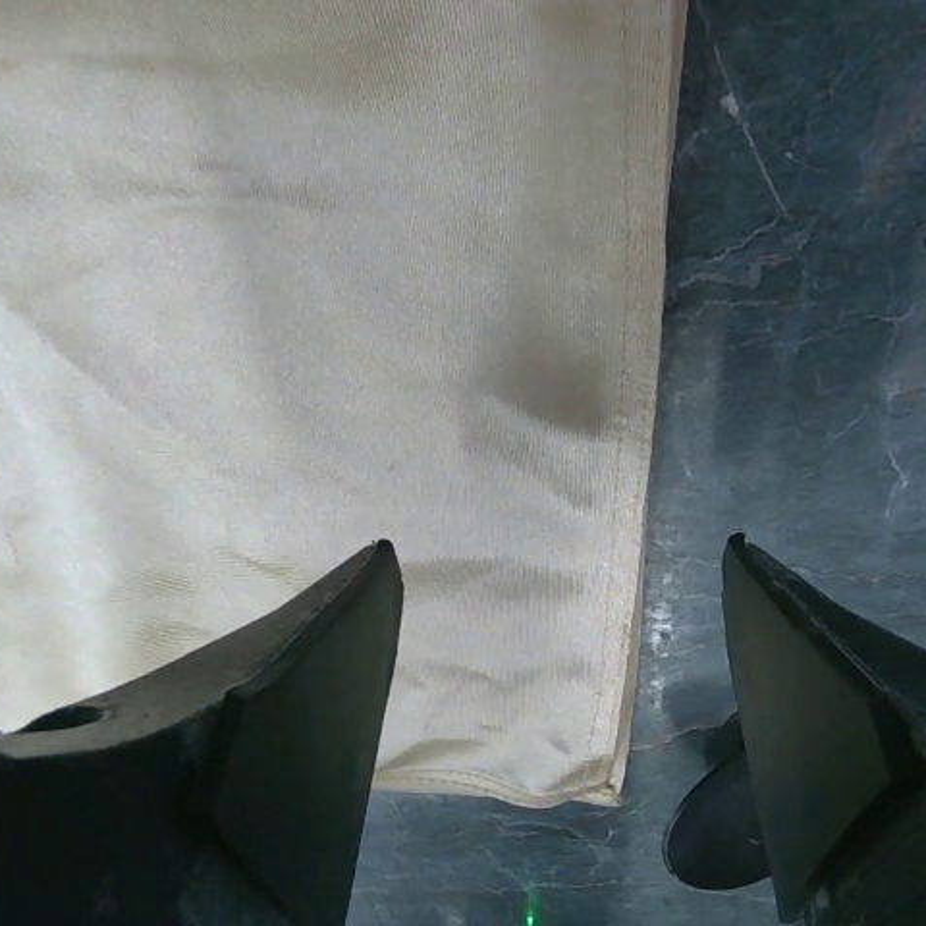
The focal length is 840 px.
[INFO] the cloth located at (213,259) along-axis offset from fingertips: 40mm
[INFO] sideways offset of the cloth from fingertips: 62mm to the left
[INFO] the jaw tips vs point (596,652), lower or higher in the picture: higher
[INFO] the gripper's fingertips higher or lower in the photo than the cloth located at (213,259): lower
